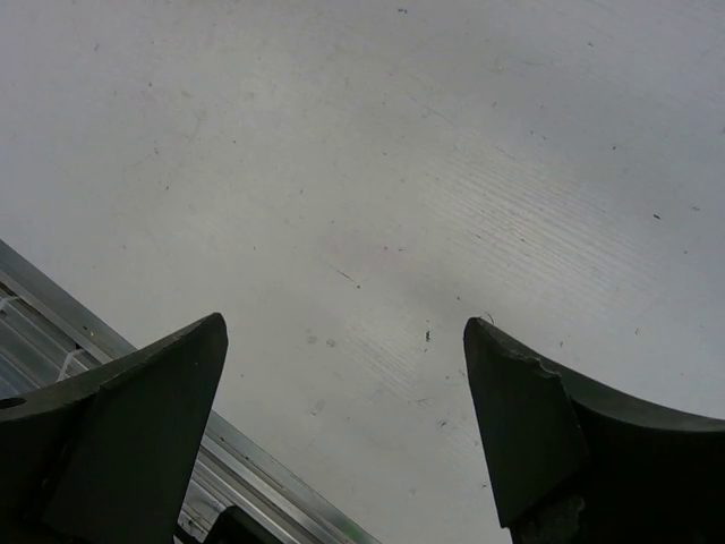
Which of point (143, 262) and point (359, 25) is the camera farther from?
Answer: point (143, 262)
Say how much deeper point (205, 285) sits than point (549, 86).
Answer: 7.2 centimetres
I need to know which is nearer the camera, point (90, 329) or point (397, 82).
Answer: point (397, 82)
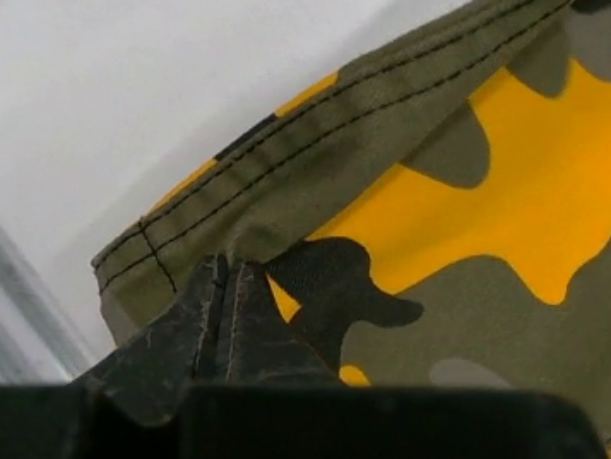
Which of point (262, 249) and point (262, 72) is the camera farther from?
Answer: point (262, 72)
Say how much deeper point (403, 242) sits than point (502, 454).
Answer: 17.9 centimetres
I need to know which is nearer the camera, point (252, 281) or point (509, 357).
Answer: point (252, 281)
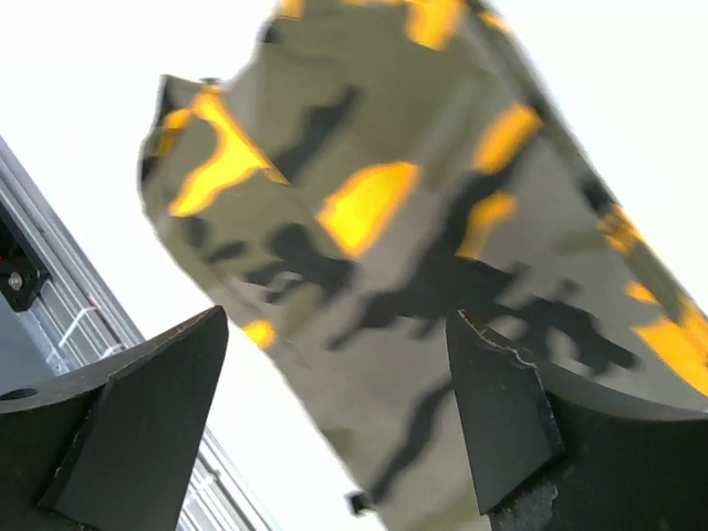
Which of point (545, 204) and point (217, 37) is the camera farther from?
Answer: point (217, 37)
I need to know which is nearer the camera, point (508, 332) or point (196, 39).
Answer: point (508, 332)
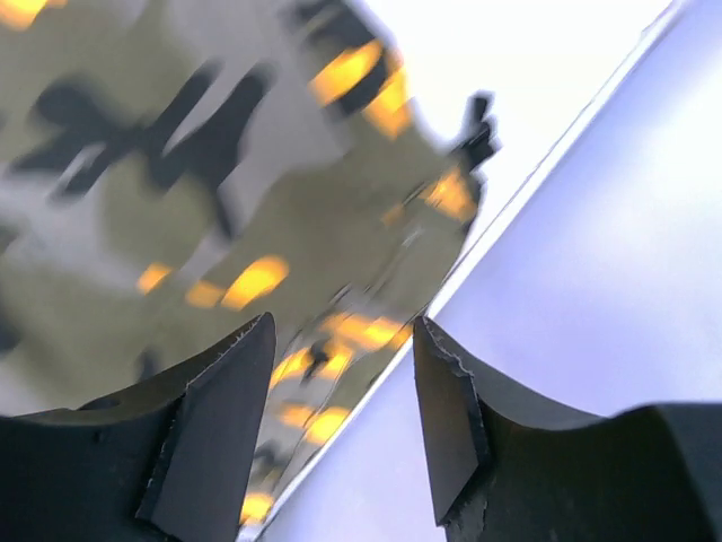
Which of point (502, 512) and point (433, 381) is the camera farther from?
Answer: point (433, 381)
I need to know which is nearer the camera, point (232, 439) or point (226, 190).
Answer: point (232, 439)
